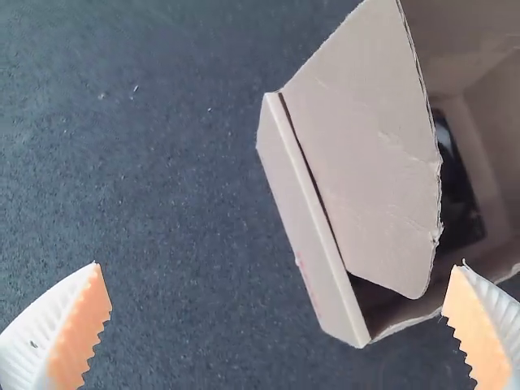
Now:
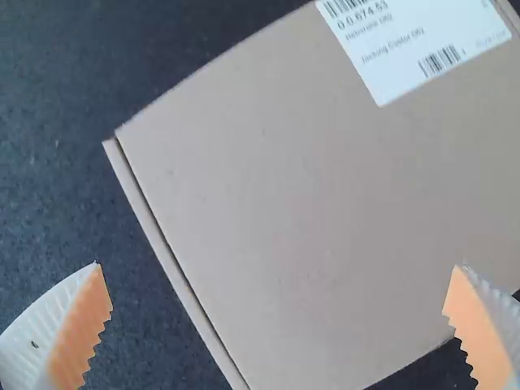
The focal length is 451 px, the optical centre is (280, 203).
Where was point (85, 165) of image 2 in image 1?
[154, 102]
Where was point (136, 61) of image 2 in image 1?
[223, 22]
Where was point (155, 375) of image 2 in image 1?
[189, 317]
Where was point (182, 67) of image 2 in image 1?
[267, 40]
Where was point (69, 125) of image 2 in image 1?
[141, 61]
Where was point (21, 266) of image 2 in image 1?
[53, 189]
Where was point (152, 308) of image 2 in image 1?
[201, 249]
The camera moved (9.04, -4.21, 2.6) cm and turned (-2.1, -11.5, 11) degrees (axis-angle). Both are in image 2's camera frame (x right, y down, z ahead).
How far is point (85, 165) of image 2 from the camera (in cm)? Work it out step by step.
Same point in image 1: (154, 102)
Lens distortion: too large to triangulate
Depth ≈ 27.4 cm
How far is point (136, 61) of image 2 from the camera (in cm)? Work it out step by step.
Same point in image 1: (223, 22)
Lens distortion: too large to triangulate
Depth ≈ 27.5 cm
